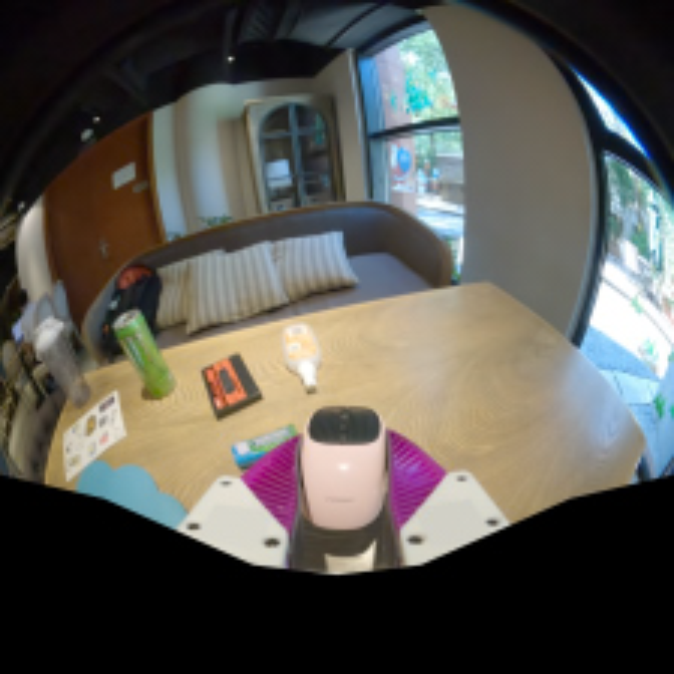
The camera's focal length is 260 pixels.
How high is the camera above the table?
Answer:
27.7 cm.
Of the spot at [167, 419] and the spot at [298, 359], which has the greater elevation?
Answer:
The spot at [298, 359].
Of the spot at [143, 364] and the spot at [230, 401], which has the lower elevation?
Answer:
The spot at [230, 401].
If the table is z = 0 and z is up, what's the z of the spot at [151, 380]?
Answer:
4.1 cm.
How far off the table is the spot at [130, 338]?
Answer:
12.6 cm.
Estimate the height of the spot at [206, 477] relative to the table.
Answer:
0.0 cm.
